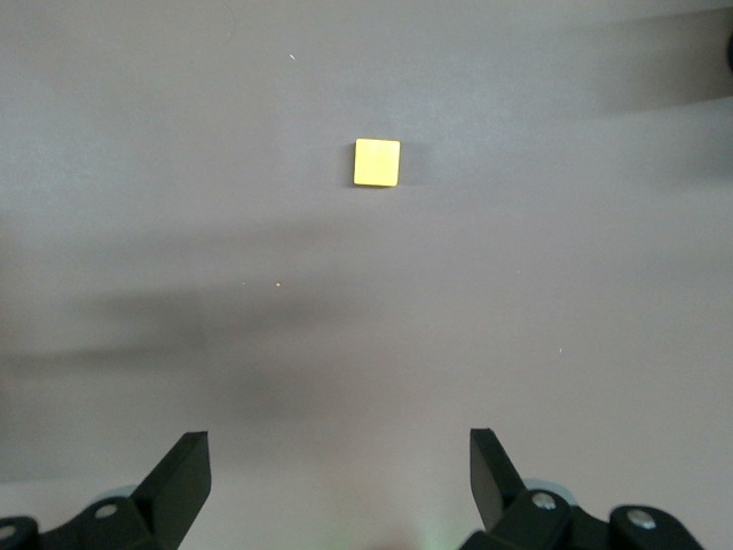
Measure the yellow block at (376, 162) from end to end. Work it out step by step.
Physical size ≈ 5.0 cm
Opposite edges: (375, 184), (378, 140)
Apparent size = √((378 - 375)² + (184 - 140)²) = 44 px
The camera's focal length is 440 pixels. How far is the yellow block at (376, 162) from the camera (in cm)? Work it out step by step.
Depth = focal length · physical size / apparent size = 440 · 5.0 / 44 = 50.0 cm
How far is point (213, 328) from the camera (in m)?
0.590
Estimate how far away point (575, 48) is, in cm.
51.4
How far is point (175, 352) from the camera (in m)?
0.598
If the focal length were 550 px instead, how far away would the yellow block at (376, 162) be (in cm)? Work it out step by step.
Depth = focal length · physical size / apparent size = 550 · 5.0 / 44 = 62.5 cm
